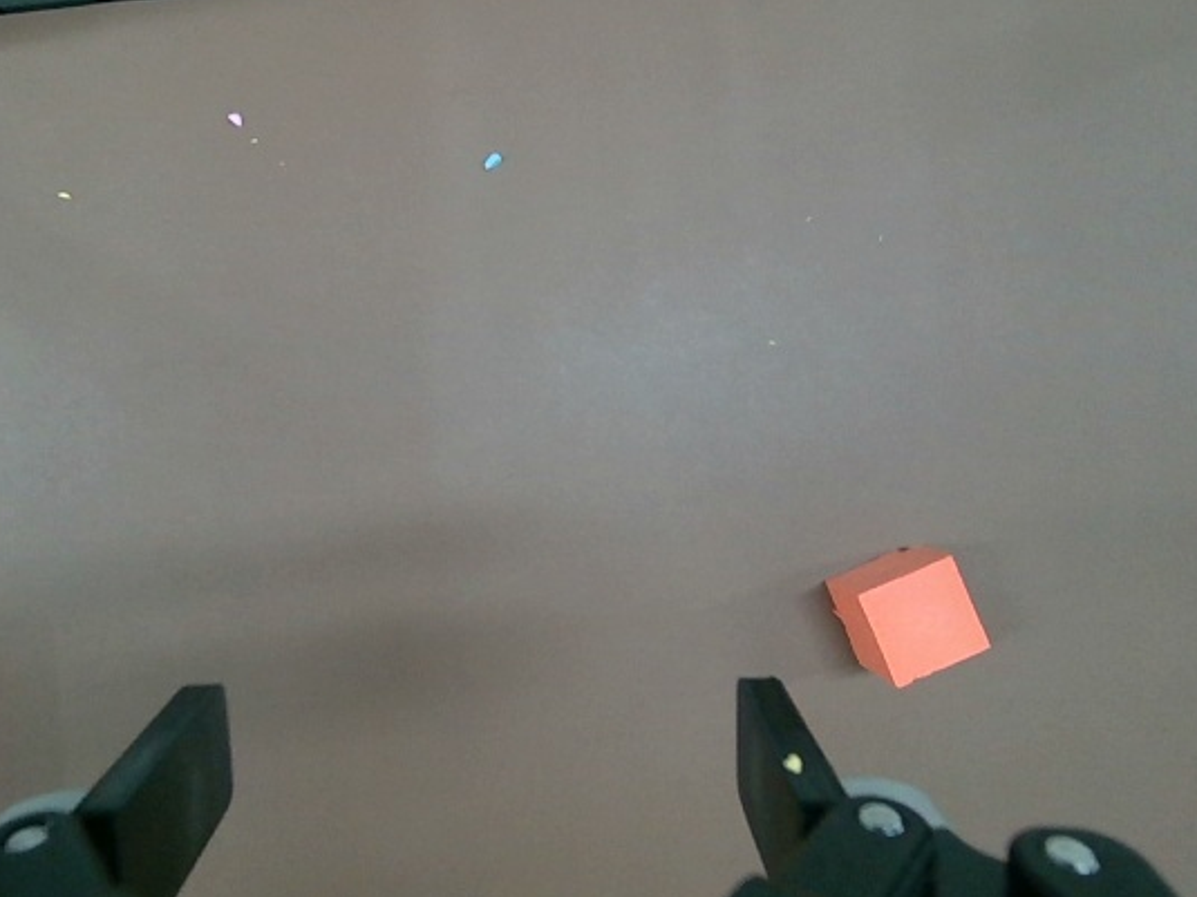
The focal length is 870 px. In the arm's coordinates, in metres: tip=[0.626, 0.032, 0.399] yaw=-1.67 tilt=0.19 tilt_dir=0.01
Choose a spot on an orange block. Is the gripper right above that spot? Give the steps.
Orange block: at (907, 614)
Where the gripper would land: (533, 513)
Gap right in the picture ≈ 0.219 m
Gap up in the picture ≈ -0.057 m
Picture right, in the arm's axes = (cos(yaw), sin(yaw)) = (cos(-1.67), sin(-1.67)) = (-0.099, -0.995)
Picture up, in the arm's axes = (-sin(yaw), cos(yaw)) = (0.995, -0.099)
Move = gap right × picture right + gap up × picture up = 0.219 × (-0.099, -0.995) + (-0.057) × (0.995, -0.099) = (-0.078, -0.212) m
Goal = tip + move = (0.626, 0.032) + (-0.078, -0.212) = (0.548, -0.180) m
Length of the move = √((-0.078)² + (-0.212)²) = 0.226 m
Lined up (within 0.02 m)? 0.226 ≥ 0.02, so no
